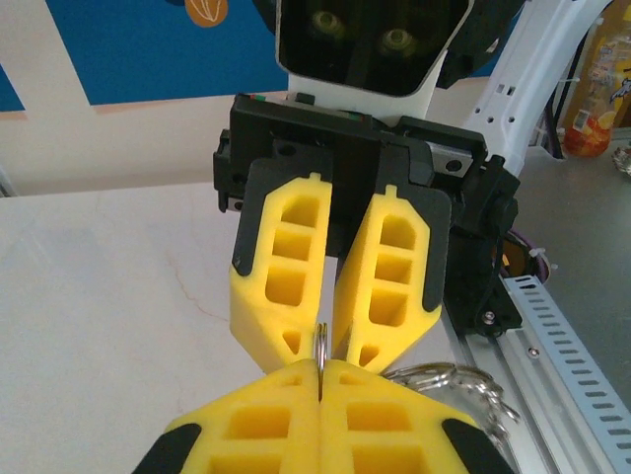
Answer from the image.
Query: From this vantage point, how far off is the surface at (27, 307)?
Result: Approx. 46.3cm
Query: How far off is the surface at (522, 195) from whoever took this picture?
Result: Approx. 58.2cm
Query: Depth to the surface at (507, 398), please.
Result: Approx. 34.3cm
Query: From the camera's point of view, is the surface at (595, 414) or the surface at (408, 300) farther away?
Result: The surface at (595, 414)
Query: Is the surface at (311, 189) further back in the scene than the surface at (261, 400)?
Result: Yes
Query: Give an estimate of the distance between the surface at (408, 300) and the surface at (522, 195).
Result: Approx. 55.6cm
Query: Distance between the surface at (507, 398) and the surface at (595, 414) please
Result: Approx. 7.0cm
